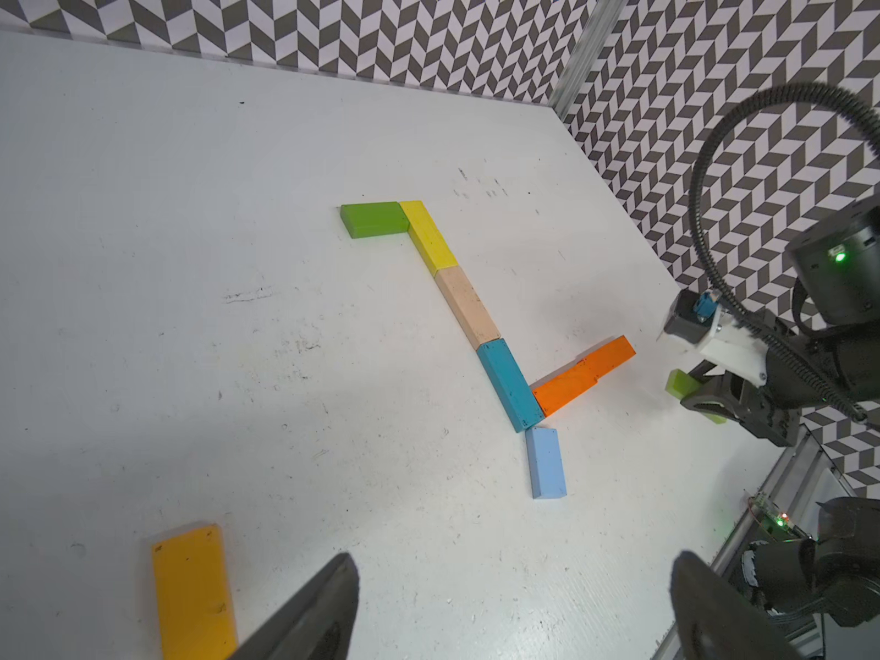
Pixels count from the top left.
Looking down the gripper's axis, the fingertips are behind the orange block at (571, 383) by 28.9 cm.
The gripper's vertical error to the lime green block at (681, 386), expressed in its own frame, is 11.5 cm down.
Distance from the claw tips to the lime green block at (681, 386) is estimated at 34.6 cm.
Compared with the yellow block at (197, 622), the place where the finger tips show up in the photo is higher.
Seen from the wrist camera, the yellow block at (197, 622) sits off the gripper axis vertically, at 12.6 cm down.
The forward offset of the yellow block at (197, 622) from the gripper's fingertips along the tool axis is 5.5 cm.
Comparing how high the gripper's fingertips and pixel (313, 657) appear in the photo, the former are higher.
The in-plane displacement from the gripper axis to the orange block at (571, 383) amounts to 8.4 cm right and 12.8 cm down.
